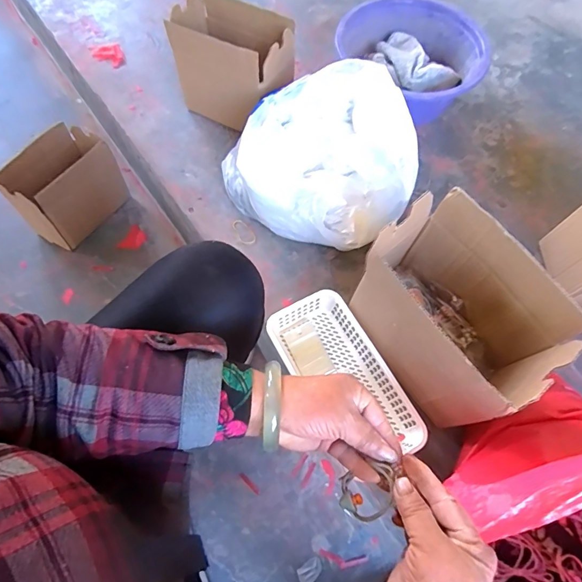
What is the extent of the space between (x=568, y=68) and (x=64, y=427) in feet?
3.927

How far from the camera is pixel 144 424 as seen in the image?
309mm

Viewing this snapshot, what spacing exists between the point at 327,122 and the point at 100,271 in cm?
60.0

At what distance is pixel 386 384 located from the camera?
0.615 meters

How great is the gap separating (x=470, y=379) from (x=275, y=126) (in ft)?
1.612

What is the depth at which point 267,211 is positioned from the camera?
0.676 metres

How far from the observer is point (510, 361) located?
1.941 feet

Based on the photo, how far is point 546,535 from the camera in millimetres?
475

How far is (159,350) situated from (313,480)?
535mm

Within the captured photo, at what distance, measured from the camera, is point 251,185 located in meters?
0.641

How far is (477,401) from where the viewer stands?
0.462 m

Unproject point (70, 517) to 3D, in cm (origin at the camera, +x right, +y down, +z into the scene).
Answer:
(-12.5, 12.8, 21.9)

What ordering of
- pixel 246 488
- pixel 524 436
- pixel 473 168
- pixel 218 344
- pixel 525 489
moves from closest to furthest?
pixel 218 344, pixel 525 489, pixel 524 436, pixel 246 488, pixel 473 168

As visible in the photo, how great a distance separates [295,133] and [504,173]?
0.432 m

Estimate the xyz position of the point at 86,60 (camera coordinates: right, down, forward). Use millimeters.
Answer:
(-467, -524, 916)

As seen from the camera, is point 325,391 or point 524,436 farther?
point 524,436

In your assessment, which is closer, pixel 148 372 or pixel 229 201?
pixel 148 372

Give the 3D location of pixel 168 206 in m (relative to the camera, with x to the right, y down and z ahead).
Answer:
(-0.235, -0.162, 0.771)

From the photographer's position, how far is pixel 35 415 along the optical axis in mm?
283

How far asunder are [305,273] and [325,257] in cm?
4.6

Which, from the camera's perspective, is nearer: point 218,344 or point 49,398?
point 49,398

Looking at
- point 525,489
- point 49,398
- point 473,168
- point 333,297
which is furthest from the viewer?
point 473,168

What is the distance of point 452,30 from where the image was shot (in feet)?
2.895
